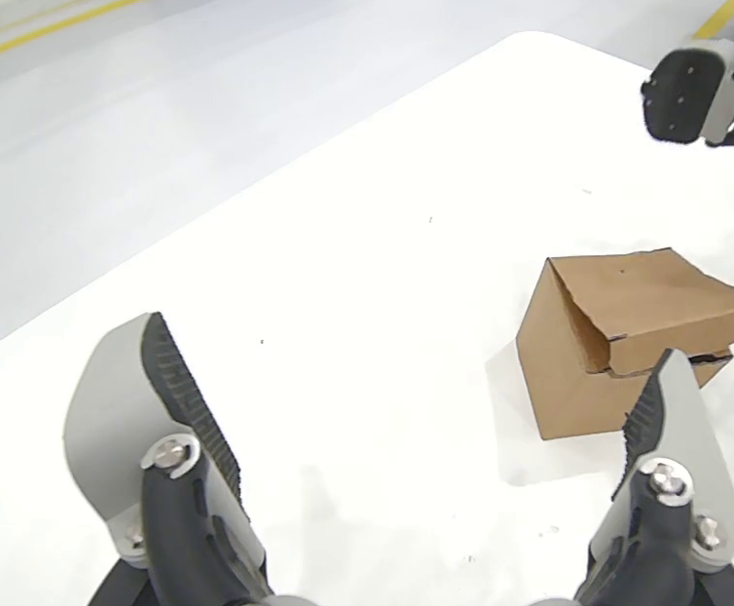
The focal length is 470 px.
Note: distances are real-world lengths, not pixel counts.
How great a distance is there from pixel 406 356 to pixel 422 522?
10.9 centimetres

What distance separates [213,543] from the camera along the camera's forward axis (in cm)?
7.6

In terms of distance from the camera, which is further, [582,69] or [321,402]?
[582,69]

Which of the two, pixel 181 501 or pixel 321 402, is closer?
pixel 181 501

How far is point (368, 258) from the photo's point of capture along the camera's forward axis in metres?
0.376

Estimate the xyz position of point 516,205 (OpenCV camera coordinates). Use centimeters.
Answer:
(13.5, -8.9, 41.7)

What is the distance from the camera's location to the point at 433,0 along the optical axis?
2.514 metres

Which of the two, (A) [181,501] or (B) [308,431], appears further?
(B) [308,431]

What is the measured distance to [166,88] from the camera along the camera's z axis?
1914mm

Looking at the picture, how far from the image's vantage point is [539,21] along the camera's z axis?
2353 mm

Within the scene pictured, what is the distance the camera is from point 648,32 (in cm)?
231.0

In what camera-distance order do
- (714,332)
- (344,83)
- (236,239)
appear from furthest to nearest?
(344,83)
(236,239)
(714,332)

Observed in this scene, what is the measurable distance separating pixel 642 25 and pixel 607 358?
9.595 ft

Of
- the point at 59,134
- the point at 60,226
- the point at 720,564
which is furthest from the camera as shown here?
the point at 59,134

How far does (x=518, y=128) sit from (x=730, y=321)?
34.9 cm

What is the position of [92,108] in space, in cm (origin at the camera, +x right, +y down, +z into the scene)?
(-100.1, -71.0, 182.1)

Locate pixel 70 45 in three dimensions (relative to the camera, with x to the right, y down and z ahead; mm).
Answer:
(-1287, -1118, 2158)

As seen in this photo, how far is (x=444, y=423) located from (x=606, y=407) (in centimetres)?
9.6

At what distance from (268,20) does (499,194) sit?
234.3 cm

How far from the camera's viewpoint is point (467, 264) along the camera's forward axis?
0.371 meters

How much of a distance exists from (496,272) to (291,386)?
181 mm

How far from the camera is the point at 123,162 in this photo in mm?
1608

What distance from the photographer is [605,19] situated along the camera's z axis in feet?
7.847
